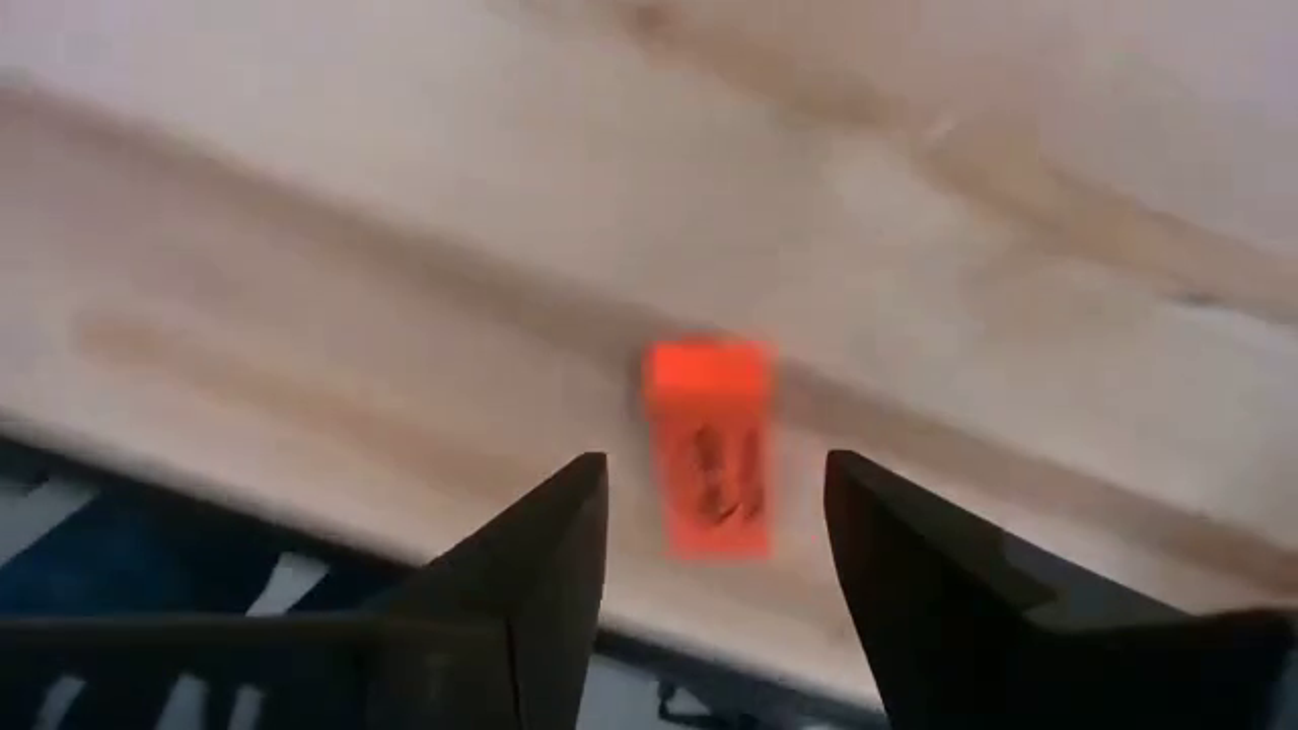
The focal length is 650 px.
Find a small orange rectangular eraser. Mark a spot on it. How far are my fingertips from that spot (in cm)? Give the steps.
Where the fingertips would meet: at (725, 473), depth ≈ 10.9 cm
Small orange rectangular eraser: at (704, 374), depth ≈ 12.3 cm
Ahead = object depth − fingertip depth = 12.3 − 10.9 = 1.4 cm
Right of the fingertips ≈ -0.3 cm
Down from the fingertips ≈ -1.6 cm
Straight-line distance = √(ahead² + right² + down²) = √(1.4² + (-0.3)² + (-1.6)²) = 2.1 cm
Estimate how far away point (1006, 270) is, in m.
0.106
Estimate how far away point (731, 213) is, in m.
0.108
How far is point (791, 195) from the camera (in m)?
0.104
